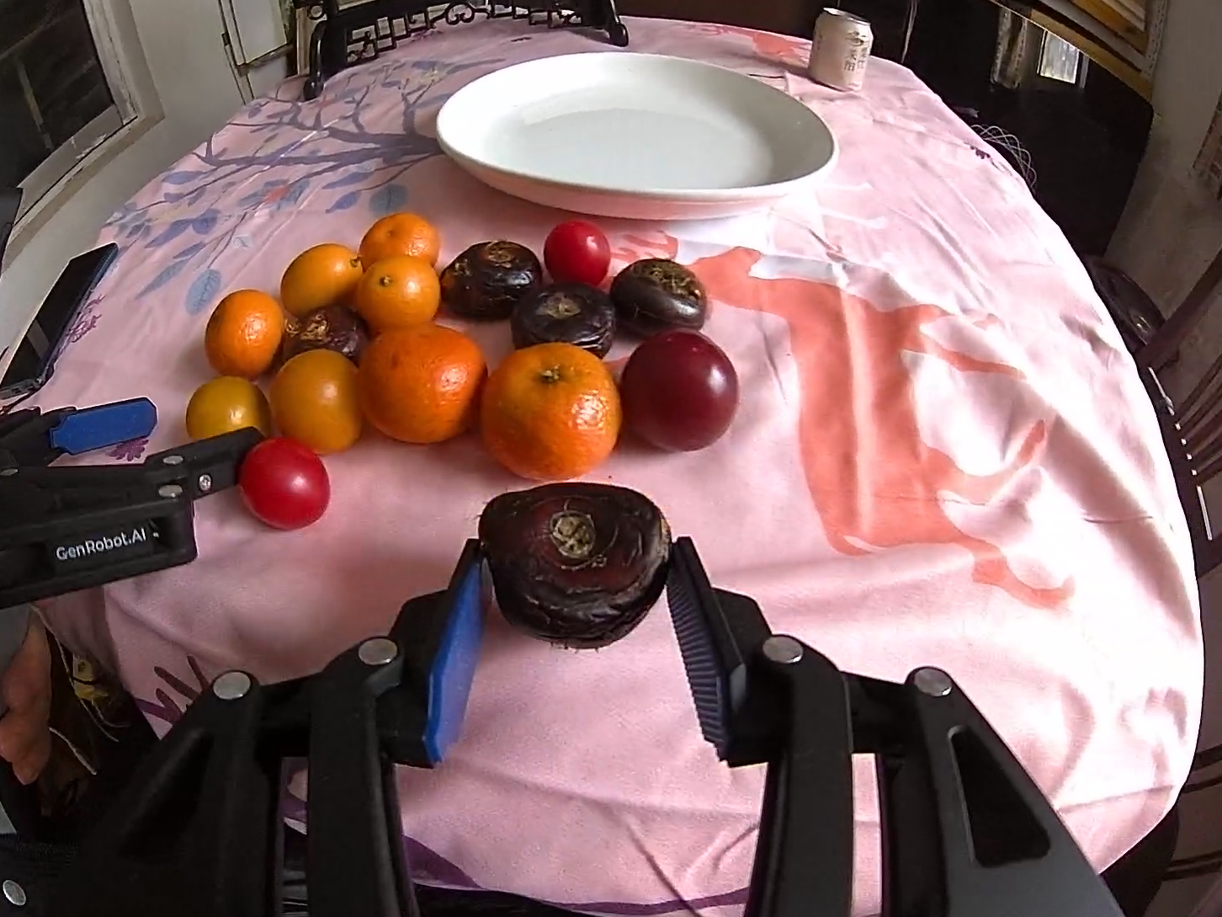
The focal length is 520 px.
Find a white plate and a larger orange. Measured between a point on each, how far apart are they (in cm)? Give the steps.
White plate: pixel (620, 135), depth: about 31.0 cm
Larger orange: pixel (549, 402), depth: about 15.3 cm
Gap across the image: about 19.0 cm
Depth gap = 31.0 - 15.3 = 15.7 cm
Total distance = sqrt(gap across the image^2 + depth gap^2) = sqrt(19.0^2 + 15.7^2) = 24.6 cm
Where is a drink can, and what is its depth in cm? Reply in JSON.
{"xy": [840, 52], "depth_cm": 39.0}
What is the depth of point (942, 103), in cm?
43.4
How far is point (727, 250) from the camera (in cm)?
24.4
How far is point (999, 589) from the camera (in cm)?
13.0
